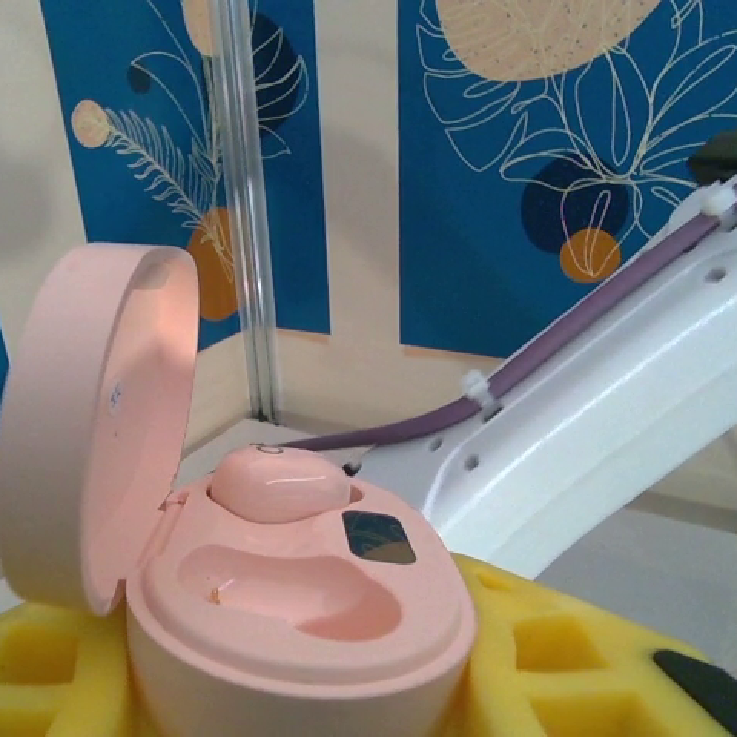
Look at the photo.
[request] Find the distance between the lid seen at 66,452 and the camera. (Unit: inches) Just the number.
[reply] 2.0
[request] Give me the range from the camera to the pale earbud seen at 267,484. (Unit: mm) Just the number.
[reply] 84
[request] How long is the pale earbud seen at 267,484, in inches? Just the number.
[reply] 0.8
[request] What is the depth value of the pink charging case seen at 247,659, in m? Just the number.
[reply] 0.053
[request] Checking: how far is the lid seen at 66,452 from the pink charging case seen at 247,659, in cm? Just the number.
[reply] 2.4
